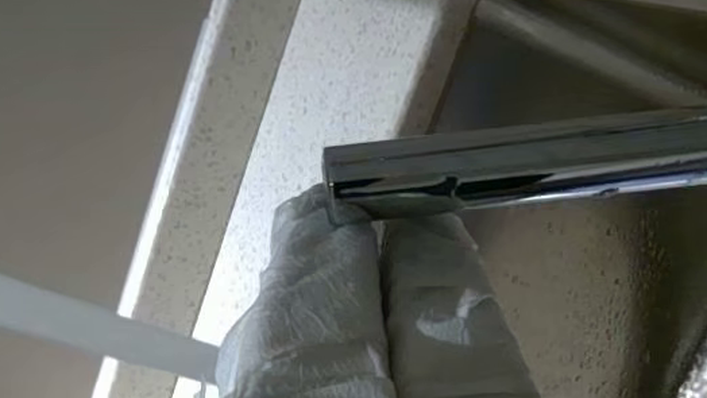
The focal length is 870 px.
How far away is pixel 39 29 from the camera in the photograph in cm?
46.4

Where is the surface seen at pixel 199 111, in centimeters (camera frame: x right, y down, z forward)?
(-9.0, -5.0, 50.3)

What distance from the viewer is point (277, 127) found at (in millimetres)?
494

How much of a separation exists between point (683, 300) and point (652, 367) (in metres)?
0.038

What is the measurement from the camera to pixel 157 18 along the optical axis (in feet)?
1.606

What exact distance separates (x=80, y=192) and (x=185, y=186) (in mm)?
61

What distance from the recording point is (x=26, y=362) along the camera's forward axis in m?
0.519

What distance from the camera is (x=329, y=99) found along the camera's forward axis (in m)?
0.446

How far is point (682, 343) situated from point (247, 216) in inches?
9.60

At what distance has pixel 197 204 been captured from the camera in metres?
0.514

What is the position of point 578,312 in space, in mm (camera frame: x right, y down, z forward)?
(112, 57, 444)

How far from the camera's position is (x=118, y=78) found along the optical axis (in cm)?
48.9

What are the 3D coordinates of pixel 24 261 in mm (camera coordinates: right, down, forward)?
(-194, 36, 498)

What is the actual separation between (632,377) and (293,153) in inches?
8.38

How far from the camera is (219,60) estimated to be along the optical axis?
1.640 ft

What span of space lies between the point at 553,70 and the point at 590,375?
0.528ft

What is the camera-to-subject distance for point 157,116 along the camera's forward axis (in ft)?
1.659
